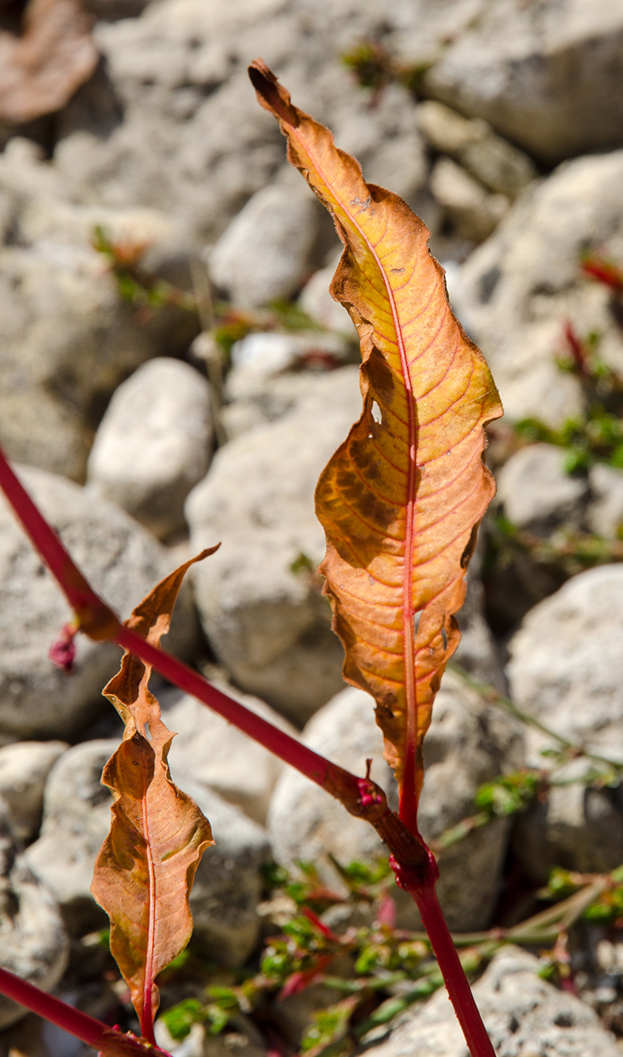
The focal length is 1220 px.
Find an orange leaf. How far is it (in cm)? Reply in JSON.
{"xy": [397, 446], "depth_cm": 13.3}
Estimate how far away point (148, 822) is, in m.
0.136
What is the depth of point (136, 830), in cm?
13.6
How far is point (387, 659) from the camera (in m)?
0.133
